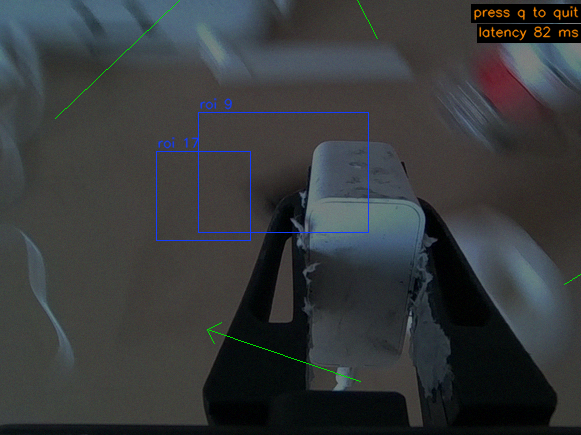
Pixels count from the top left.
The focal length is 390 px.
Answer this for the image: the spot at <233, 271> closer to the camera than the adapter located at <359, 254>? no
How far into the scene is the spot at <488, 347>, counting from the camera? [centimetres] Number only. 7.1
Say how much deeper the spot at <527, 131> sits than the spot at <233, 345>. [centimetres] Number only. 32.1
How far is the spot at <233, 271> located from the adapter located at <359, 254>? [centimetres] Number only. 21.0
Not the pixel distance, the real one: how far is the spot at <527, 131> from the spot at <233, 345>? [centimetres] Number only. 43.0
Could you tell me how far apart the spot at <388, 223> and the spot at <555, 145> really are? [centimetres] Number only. 41.3
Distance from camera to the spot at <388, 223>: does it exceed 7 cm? yes
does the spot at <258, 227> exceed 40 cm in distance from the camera no
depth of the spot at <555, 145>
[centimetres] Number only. 40.5
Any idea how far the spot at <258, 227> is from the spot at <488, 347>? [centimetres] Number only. 24.6
